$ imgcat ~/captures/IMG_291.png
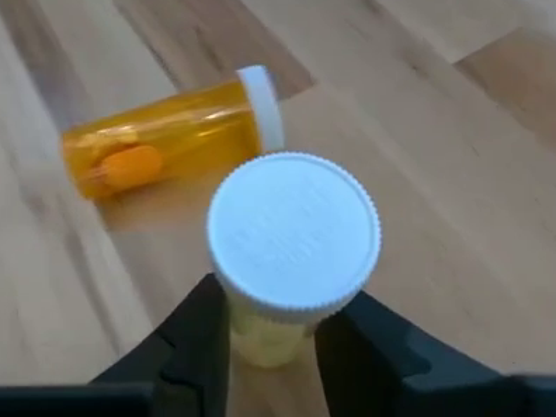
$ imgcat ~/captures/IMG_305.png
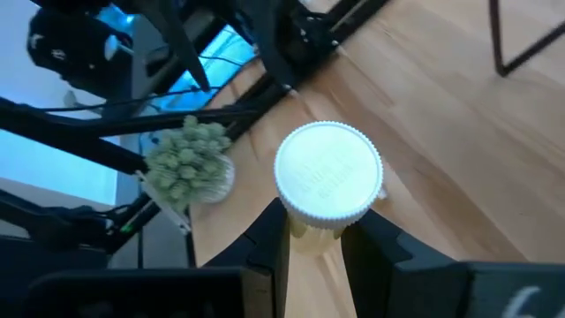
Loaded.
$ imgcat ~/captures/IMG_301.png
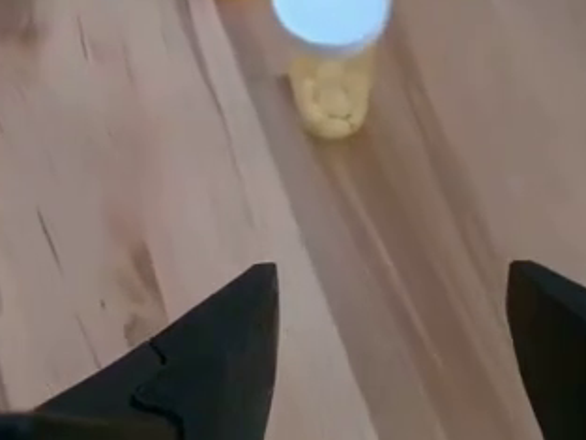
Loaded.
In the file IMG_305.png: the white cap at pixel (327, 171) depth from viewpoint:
6.8 cm
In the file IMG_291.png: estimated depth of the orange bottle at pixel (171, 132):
13.4 cm
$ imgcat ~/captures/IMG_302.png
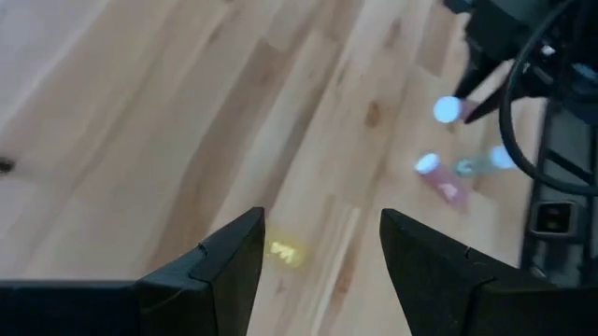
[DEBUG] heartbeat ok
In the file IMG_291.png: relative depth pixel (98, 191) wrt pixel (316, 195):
6.1 cm
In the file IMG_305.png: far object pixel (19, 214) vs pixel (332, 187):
pixel (19, 214)
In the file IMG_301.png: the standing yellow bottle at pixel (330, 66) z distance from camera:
14.4 cm
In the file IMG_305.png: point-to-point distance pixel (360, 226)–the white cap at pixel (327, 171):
2.1 cm
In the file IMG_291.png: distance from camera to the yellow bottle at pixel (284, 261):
6.7 cm
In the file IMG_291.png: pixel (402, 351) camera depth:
6.9 cm
